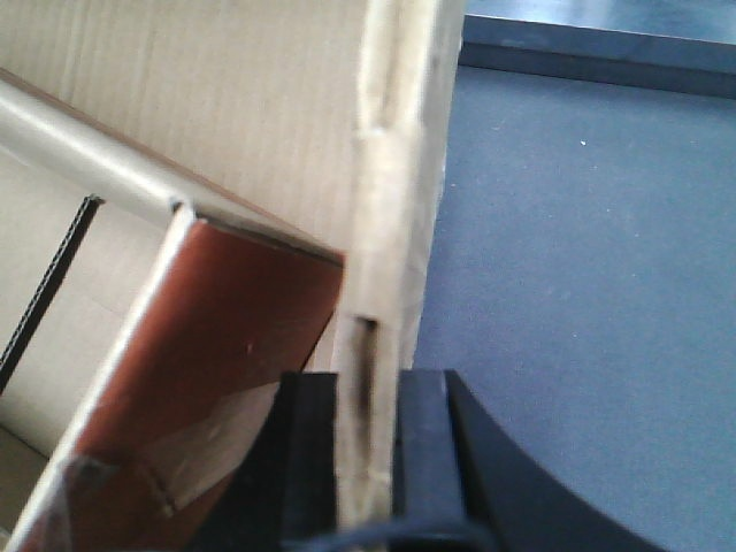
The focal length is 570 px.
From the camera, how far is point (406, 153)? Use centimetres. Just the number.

8

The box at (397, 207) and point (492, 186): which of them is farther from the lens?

point (492, 186)

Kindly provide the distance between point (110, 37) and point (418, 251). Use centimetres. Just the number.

24

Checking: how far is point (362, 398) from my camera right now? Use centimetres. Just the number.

9

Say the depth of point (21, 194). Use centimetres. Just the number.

29

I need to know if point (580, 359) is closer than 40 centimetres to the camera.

no

